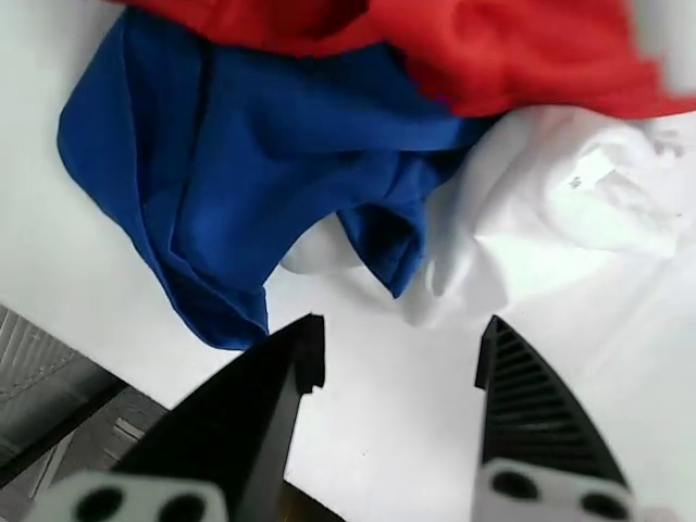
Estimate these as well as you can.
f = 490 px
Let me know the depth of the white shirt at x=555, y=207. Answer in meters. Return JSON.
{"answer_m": 0.133}
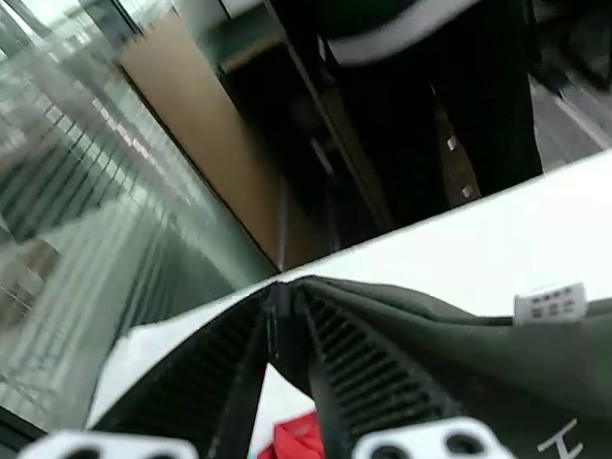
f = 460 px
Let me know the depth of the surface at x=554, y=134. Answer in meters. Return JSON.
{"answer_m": 1.898}
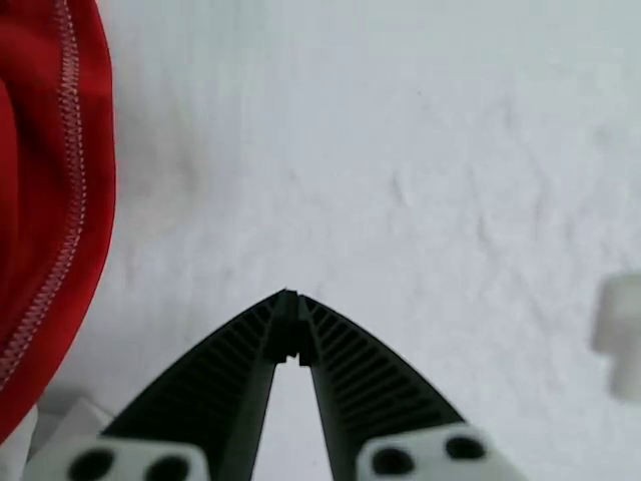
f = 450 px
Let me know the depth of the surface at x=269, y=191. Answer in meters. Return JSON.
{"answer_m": 0.174}
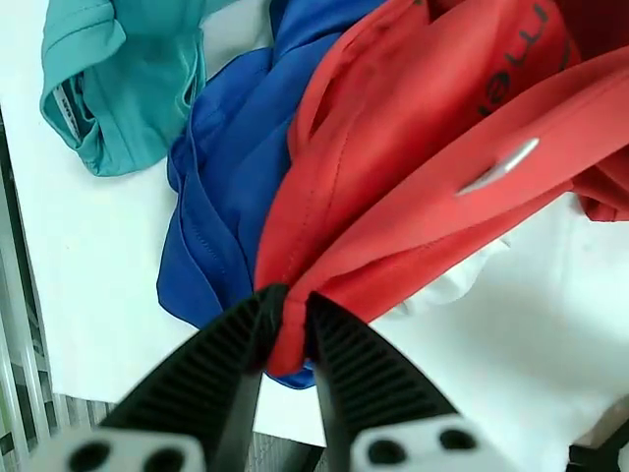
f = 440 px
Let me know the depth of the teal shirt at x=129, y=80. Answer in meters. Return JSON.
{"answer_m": 0.274}
